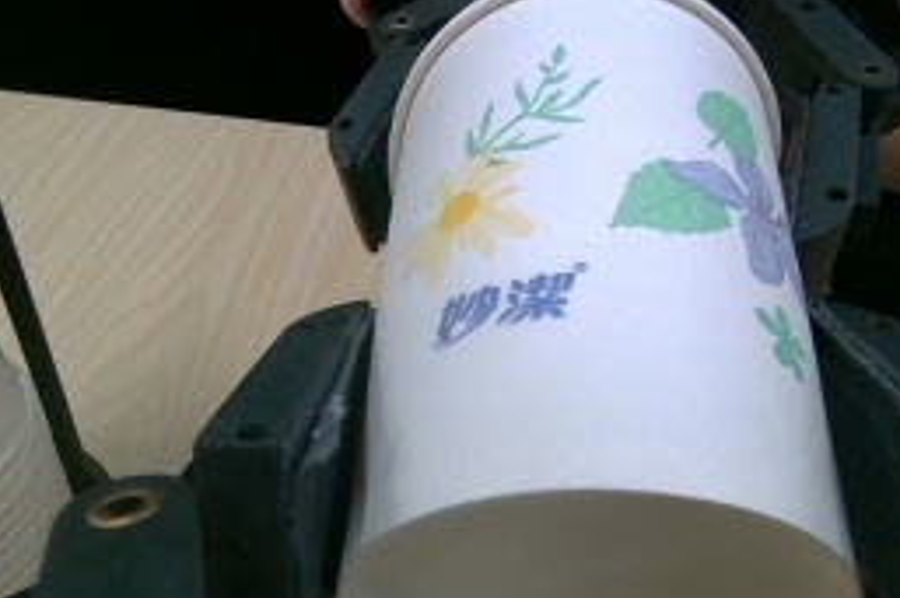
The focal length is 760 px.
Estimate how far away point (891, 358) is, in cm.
7.9
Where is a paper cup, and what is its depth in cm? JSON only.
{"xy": [600, 568], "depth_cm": 7.0}
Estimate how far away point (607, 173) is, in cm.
7.8
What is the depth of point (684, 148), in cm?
8.2
